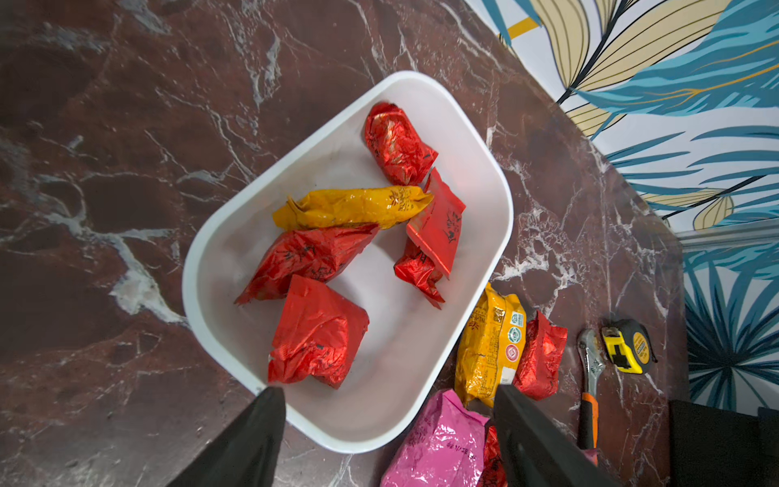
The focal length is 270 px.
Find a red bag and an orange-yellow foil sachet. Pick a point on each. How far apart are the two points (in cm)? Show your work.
Red bag: pixel (317, 252), depth: about 17.9 cm
Orange-yellow foil sachet: pixel (385, 207), depth: about 18.9 cm
Difference in the image plane: about 5.3 cm
Depth difference = 18.9 - 17.9 = 1.0 cm
Straight-line distance = sqrt(difference in the image plane^2 + depth difference^2) = sqrt(5.3^2 + 1.0^2) = 5.4 cm
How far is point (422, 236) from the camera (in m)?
0.21
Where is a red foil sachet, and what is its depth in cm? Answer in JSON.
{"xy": [404, 156], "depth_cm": 25.2}
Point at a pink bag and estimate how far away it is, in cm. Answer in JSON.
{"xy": [439, 457], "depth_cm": 21.1}
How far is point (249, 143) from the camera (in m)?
0.21
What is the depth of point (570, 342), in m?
0.38
